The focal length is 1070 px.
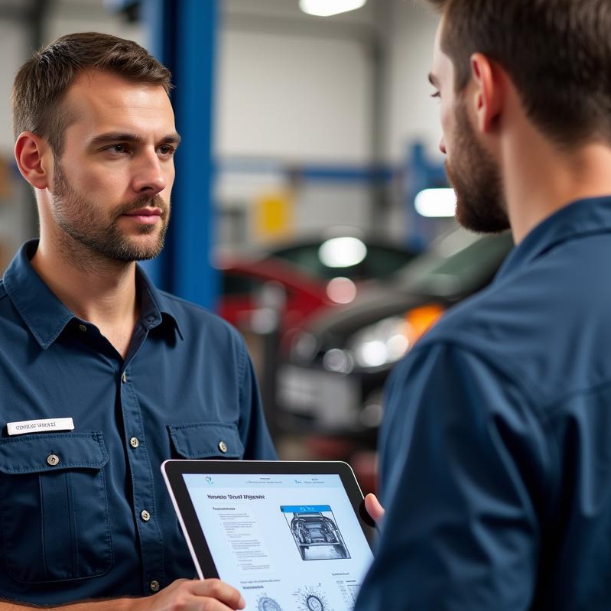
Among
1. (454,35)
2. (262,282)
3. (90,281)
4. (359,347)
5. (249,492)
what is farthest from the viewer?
(262,282)

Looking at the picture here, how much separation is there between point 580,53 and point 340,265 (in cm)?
1011

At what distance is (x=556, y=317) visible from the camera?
102cm

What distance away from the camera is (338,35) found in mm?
18800

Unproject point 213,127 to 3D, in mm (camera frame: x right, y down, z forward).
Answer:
(-327, -635, 3827)

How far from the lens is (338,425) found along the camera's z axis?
5.73m

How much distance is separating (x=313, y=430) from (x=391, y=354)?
24.7 inches

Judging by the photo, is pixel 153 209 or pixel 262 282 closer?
pixel 153 209

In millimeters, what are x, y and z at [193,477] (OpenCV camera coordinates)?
(-154, 238, 1467)

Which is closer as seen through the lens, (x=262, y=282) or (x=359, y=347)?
(x=359, y=347)

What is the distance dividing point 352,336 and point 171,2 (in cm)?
250

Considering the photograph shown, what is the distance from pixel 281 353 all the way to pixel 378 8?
1340 centimetres

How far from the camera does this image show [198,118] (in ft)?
12.5

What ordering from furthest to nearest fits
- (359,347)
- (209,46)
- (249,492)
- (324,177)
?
(324,177) > (359,347) > (209,46) > (249,492)

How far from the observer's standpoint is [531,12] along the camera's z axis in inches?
42.3

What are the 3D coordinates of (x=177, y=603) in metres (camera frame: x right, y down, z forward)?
(-0.16, 0.38, 1.36)

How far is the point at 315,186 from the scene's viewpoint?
18354 millimetres

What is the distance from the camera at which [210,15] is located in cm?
383

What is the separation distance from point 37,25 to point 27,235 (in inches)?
131

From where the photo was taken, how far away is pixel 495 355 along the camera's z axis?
99cm

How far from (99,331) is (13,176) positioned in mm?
15031

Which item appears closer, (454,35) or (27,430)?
(454,35)

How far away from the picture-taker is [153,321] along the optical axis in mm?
1809
